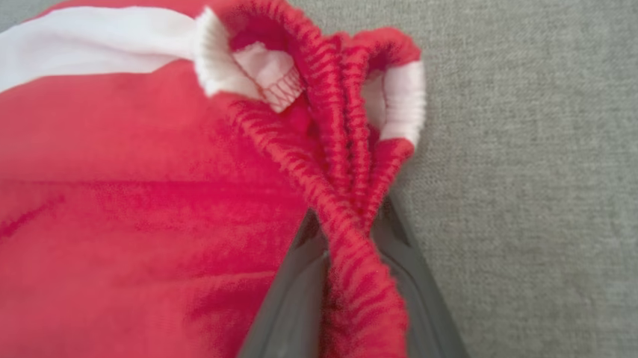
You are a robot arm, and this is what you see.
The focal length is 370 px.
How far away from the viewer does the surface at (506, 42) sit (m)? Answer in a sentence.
The surface at (506, 42) sits about 0.102 m away.
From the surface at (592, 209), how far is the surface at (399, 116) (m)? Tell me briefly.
~0.052 m
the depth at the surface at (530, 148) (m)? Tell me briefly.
Looks like 0.090 m.
